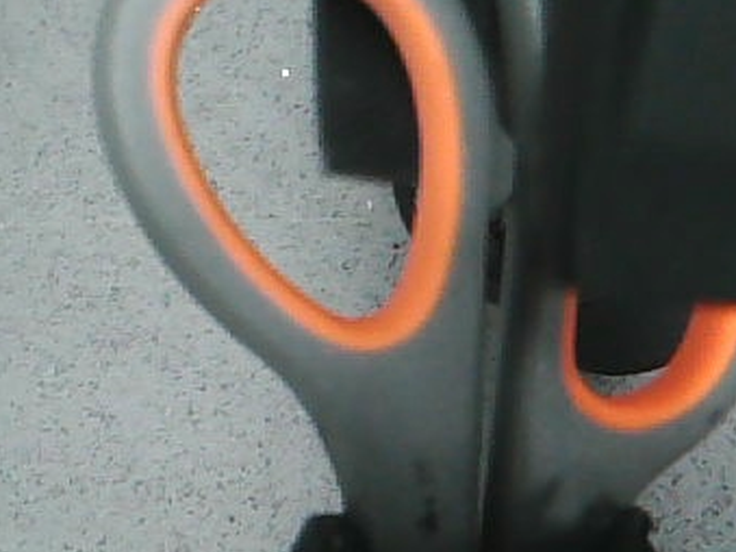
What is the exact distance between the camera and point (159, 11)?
4.23 inches

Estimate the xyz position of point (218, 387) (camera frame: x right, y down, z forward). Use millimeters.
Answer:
(-53, 40, 390)

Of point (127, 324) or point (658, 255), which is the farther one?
point (127, 324)

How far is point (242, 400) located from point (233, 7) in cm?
16.2

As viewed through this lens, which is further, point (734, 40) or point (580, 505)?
point (580, 505)

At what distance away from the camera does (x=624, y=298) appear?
93 mm

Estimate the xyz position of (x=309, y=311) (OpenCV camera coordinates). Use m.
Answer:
(-0.006, 0.004, 0.115)

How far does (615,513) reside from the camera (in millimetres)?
121

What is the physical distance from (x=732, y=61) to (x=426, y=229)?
0.136 feet

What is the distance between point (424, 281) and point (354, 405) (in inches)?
0.60

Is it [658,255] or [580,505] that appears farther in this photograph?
[580,505]

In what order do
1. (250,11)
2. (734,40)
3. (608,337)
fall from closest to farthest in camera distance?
(734,40) → (608,337) → (250,11)

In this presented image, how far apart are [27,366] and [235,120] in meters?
0.122

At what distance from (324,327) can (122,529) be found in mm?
296

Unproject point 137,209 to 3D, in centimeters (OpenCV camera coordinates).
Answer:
(-2.3, -0.7, 11.2)

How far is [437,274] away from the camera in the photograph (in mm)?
115

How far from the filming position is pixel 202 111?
16.94 inches

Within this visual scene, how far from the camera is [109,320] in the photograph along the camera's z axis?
1.364 ft

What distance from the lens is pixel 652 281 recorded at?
92 mm

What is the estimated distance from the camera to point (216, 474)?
1.245 ft

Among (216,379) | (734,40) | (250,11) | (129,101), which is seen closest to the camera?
(734,40)

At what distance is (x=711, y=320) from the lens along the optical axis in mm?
123

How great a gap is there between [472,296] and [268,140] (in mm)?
307
